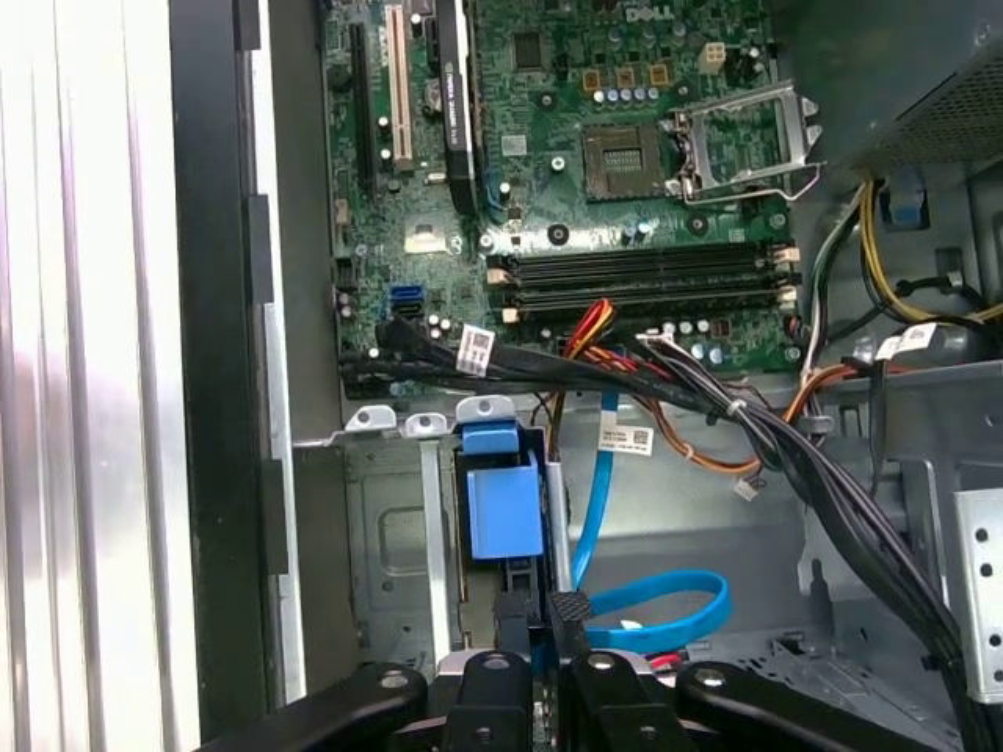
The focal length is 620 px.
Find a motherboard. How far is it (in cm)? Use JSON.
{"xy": [611, 190], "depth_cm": 33.1}
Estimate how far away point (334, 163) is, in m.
0.34
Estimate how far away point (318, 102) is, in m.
0.33
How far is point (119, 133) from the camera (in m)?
0.35
